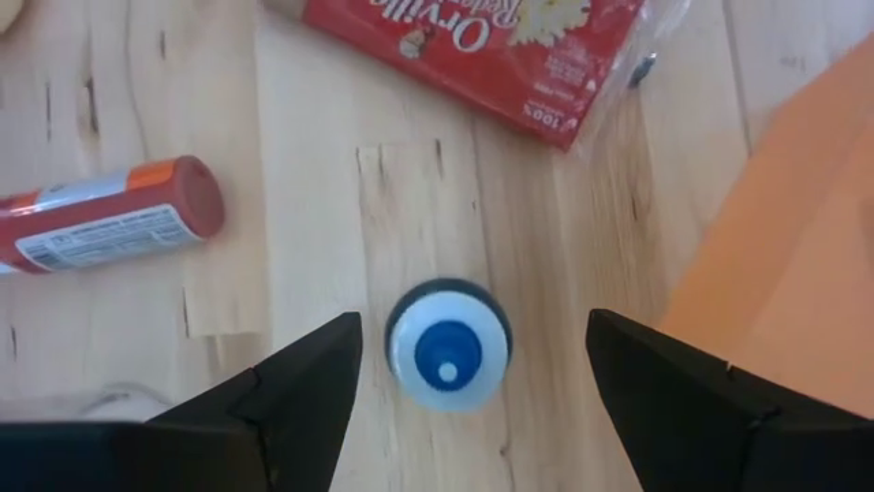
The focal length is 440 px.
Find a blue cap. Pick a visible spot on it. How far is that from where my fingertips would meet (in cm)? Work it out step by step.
Where the fingertips would meet: pixel (480, 327), depth ≈ 11.0 cm
Blue cap: pixel (447, 346), depth ≈ 9.6 cm
Forward = object depth - fingertip depth = 9.6 - 11.0 = -1.4 cm
Right of the fingertips ≈ -0.8 cm
Down from the fingertips ≈ 0.2 cm
Straight-line distance = √(forward² + right² + down²) = √((-1.4)² + (-0.8)² + 0.2²) = 1.6 cm
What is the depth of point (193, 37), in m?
0.21
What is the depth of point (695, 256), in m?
0.19
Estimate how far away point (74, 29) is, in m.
0.21
